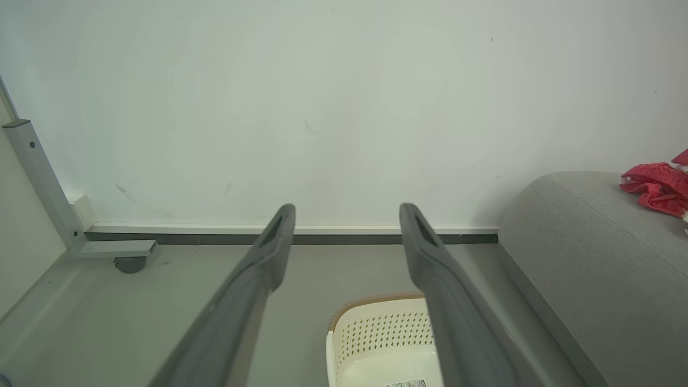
Question: Quick check: how far is point (260, 101) from point (138, 158) (centimetres)? Use a full sentence.
Answer: Point (138, 158) lies at a distance from point (260, 101) of about 31.1 cm.

Question: distance camera point (336, 117)
(Unit: centimetres) Tell me briefly.
Answer: Point (336, 117) appears at a camera distance of 59.9 cm.

Question: Find the distance between point (260, 101) and the camera. (Unit: centimetres) Tell me briefly.
Answer: Point (260, 101) has a depth from the camera of 55.8 cm.

Question: the depth at point (486, 74) (centimetres)? Use a full sentence.
Answer: From where the picture was taken, point (486, 74) is about 59.3 cm away.

Question: Relative to point (138, 158), how far back does point (308, 269) sit (centimetres)? Use a full sentence.
Answer: The camera's distance to point (308, 269) is greater than its distance to point (138, 158) by 13.3 cm.

Question: Quick one: depth of point (460, 166) (centimetres)? Tell me briefly.
Answer: The distance from the camera to point (460, 166) is 71.5 cm.

Question: Point (468, 123) — depth (centimetres)? Tell me briefly.
Answer: The picture puts point (468, 123) at a depth of 65.0 cm.

